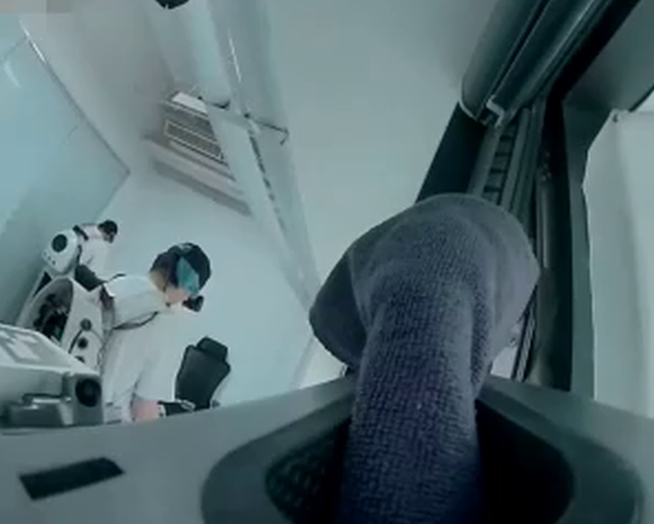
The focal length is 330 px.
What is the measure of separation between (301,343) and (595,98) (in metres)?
3.41

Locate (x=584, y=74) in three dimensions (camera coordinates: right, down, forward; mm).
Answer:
(160, -122, 151)

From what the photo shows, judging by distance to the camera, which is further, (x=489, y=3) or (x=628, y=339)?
(x=489, y=3)

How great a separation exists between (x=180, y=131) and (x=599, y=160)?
13.689 feet

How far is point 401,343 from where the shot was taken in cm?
8.2

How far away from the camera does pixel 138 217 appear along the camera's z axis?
4.04 m

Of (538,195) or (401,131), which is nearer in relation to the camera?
(538,195)

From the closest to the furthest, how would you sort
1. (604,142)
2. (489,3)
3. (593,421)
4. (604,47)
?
(593,421), (604,47), (604,142), (489,3)

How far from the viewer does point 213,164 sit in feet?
12.33

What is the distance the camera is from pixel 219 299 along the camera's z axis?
364.2 centimetres

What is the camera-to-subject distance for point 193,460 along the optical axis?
0.07 meters

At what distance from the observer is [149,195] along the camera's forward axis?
4.13 m

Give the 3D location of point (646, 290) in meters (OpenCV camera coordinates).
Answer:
(0.170, 0.023, 0.130)

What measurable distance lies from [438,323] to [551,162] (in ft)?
0.61

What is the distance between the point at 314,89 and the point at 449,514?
0.49m

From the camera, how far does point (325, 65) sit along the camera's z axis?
39.9 cm

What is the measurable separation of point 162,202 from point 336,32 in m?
4.27

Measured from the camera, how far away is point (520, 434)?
6.9 centimetres

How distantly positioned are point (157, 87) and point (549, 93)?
167.04 inches

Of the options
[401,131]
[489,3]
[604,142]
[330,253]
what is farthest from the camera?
[330,253]

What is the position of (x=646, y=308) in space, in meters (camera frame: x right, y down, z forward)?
(0.168, 0.033, 0.128)

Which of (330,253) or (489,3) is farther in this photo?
(330,253)

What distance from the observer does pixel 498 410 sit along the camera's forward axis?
7.7cm
